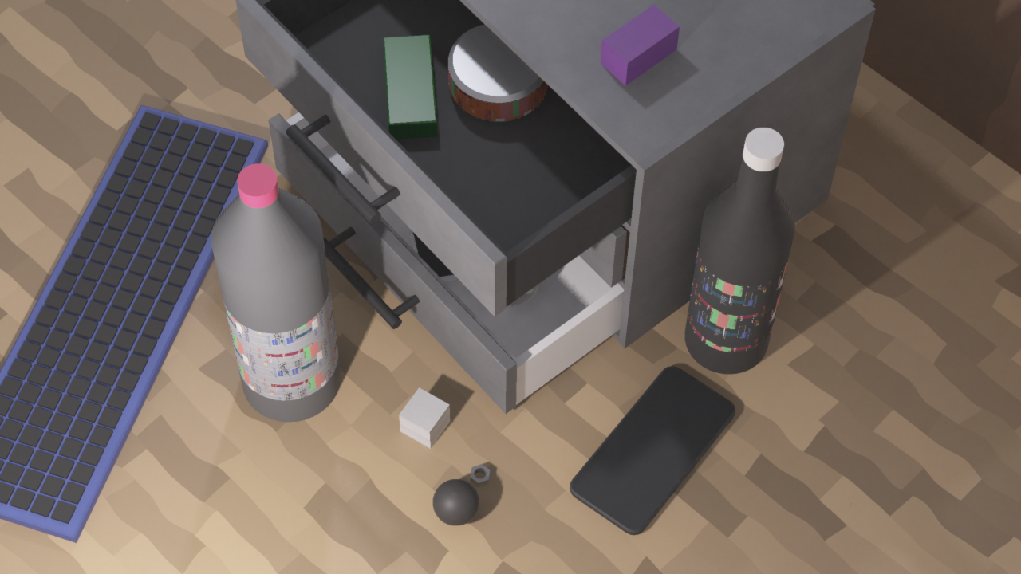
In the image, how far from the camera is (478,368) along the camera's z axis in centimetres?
177.2

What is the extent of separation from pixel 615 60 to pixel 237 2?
324mm

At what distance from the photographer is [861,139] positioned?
76.94 inches

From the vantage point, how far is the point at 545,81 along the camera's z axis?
1.65m

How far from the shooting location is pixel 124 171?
6.260 ft

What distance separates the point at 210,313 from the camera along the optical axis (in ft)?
6.06

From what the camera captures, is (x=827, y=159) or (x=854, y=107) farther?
(x=854, y=107)

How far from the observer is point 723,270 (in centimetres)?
168.1

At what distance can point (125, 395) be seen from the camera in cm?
178.4

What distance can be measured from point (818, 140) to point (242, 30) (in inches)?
20.13

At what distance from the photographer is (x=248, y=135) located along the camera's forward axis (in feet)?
6.34

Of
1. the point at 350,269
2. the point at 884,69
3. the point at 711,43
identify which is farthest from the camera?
the point at 884,69

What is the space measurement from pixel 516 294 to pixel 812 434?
328mm

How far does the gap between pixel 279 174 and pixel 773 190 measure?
0.53 metres

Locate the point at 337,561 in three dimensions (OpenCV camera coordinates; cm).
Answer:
(-14.6, 23.2, 172.2)

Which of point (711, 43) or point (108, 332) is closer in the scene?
point (711, 43)

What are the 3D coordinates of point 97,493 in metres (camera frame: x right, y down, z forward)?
(-0.353, 0.177, 1.744)
